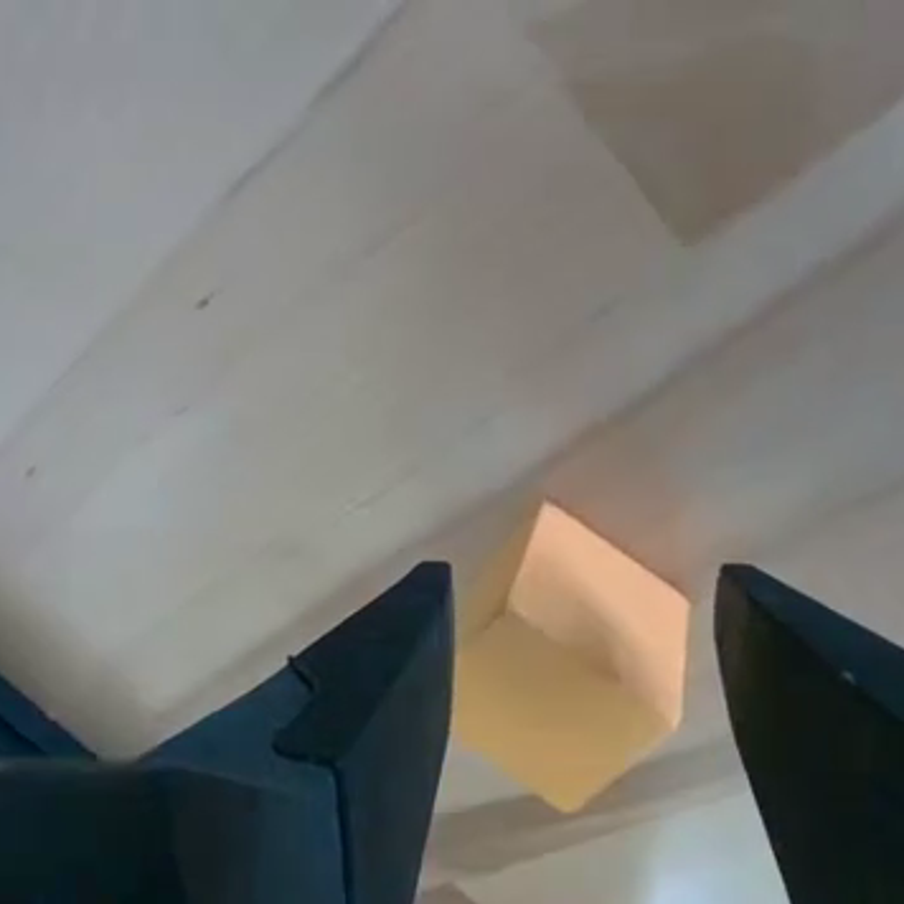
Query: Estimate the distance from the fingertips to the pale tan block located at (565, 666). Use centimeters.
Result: 0.9 cm away.
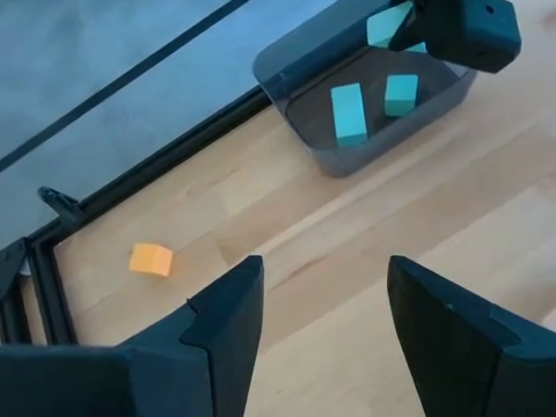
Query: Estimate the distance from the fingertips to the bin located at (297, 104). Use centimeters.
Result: 36.3 cm away.
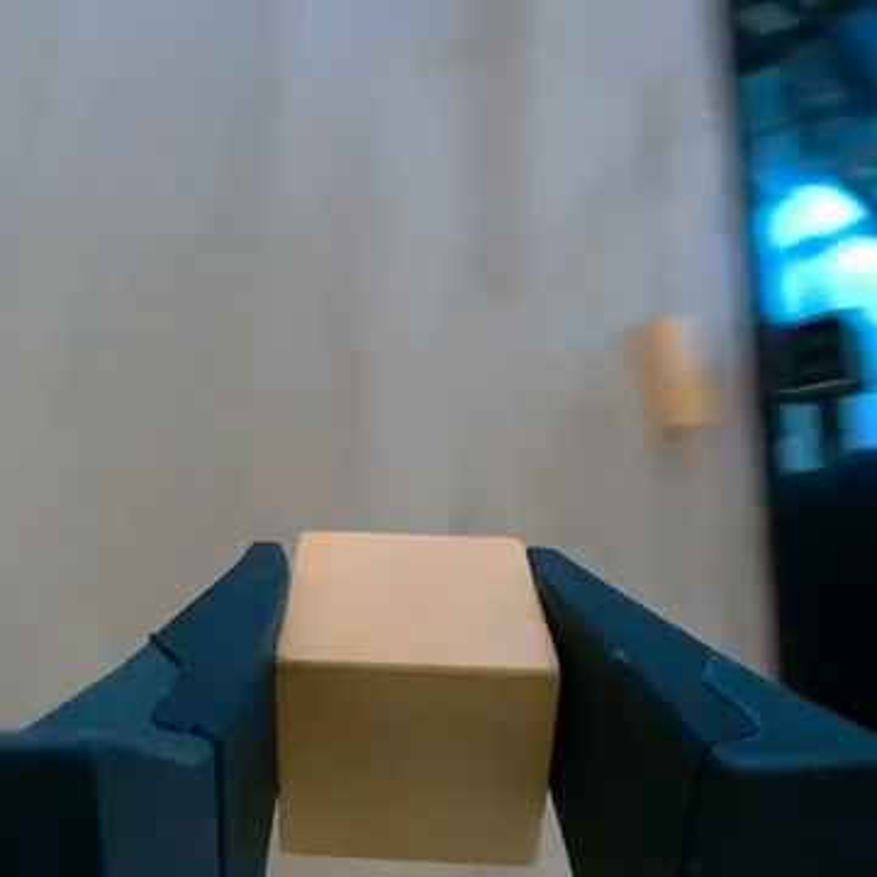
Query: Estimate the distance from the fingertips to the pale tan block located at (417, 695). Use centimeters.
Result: 2.4 cm away.
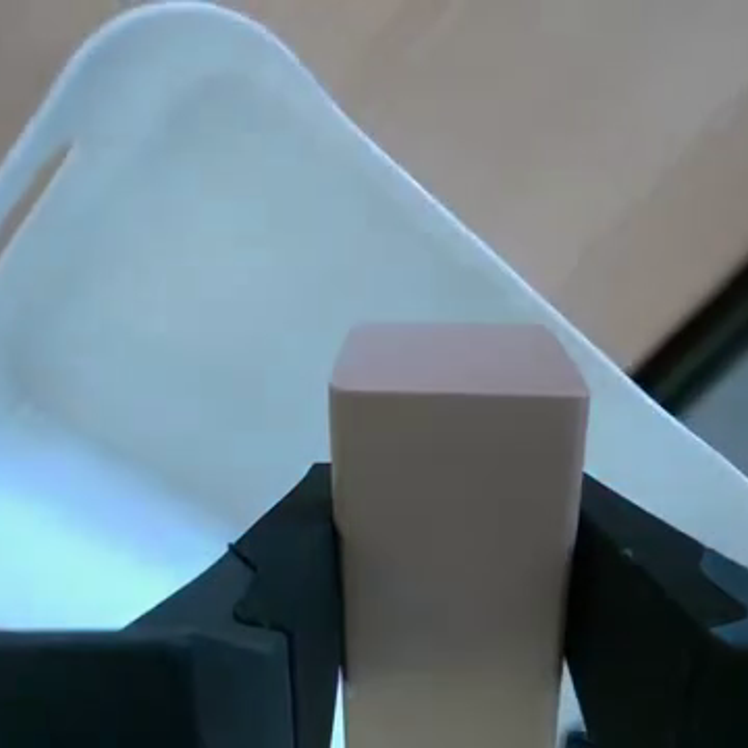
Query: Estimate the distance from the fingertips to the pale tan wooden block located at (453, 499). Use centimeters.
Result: 3.2 cm away.
